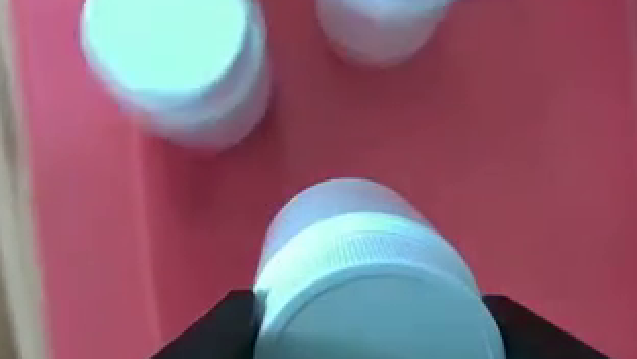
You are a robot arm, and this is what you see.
| estimated 3D distance, the point at [560, 298] to the point at [127, 58] | 0.15 meters. |
| the point at [560, 298] observed depth | 0.21 meters. |
| real distance the glossy red-pink basket at [591, 149] to the point at [619, 325] | 0.06 meters. |
| line length the point at [286, 31] to the point at [574, 56] | 0.10 meters. |
| measured distance the point at [495, 262] to the point at [617, 239] | 0.04 meters. |
| less depth (the point at [495, 262] vs the point at [127, 58]) | The point at [127, 58]. |
| the glossy red-pink basket at [591, 149] distance from lens | 0.22 meters. |
